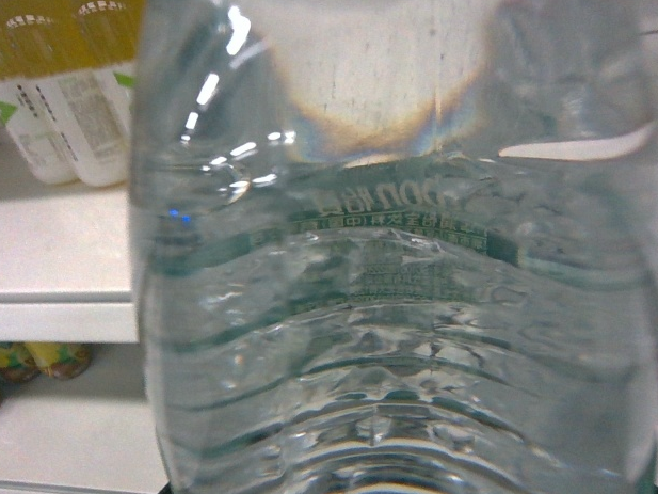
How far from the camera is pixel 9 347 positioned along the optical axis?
0.608m

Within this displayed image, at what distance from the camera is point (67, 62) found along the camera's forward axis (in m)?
0.339

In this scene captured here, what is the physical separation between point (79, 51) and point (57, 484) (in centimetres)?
47.8

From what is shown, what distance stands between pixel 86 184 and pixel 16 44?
12.9cm

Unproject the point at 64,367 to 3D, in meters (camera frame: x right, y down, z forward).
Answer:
(-0.380, 0.174, 0.611)

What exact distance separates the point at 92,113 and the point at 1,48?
8.5cm

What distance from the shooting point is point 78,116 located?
0.360m

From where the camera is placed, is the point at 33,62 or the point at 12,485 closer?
the point at 33,62

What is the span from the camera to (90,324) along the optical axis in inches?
10.65

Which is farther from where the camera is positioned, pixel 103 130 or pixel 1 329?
pixel 103 130

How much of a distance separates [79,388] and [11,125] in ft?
1.288

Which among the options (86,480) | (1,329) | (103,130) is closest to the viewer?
(1,329)

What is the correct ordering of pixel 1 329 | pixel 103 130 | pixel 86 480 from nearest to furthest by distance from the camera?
pixel 1 329
pixel 103 130
pixel 86 480

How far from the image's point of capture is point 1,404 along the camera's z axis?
2.008 feet

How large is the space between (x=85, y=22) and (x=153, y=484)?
0.463 metres

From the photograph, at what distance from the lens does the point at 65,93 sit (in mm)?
349

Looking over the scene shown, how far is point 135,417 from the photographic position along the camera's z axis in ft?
1.819

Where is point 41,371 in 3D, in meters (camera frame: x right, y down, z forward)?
(-0.440, 0.191, 0.650)

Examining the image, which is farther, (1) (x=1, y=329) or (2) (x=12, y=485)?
(2) (x=12, y=485)

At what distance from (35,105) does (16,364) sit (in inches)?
17.30

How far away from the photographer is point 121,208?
14.13 inches

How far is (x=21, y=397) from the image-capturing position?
0.618m

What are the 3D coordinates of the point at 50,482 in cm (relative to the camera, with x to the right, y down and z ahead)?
(-32.9, 27.9, 50.0)
